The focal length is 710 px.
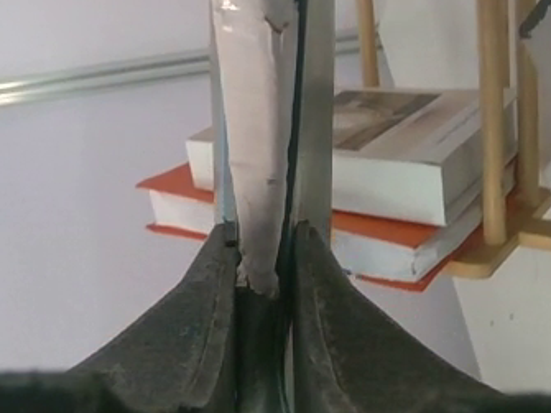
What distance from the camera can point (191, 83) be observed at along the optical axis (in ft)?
3.46

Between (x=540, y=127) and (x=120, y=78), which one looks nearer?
(x=540, y=127)

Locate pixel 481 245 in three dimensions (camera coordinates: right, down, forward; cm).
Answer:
(13.9, 2.6, 48.5)

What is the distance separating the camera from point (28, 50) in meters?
0.97

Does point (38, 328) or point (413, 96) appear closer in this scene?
point (413, 96)

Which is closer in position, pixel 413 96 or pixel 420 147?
pixel 420 147

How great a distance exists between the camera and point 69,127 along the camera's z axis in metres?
1.02

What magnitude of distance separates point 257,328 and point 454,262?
0.38 meters

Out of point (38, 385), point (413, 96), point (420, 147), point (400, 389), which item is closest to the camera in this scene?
point (38, 385)

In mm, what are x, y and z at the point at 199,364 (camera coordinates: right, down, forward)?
(-9, 18, 81)

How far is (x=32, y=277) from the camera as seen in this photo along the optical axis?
93.5 centimetres

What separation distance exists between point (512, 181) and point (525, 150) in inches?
0.97

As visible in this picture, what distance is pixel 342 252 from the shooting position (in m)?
0.48

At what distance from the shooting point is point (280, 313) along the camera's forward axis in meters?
0.12

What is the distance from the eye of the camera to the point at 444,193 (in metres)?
0.44

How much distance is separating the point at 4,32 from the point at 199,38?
0.27m

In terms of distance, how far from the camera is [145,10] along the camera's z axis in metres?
0.94

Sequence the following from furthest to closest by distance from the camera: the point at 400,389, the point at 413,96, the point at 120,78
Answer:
the point at 120,78 > the point at 413,96 > the point at 400,389

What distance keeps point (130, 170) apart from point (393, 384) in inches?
37.40

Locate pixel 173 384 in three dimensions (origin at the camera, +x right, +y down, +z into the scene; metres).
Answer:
(-0.011, 0.018, 0.074)

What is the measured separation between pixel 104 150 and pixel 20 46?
0.18 m

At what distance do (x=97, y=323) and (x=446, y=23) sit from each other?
1.839ft

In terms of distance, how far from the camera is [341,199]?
0.48m
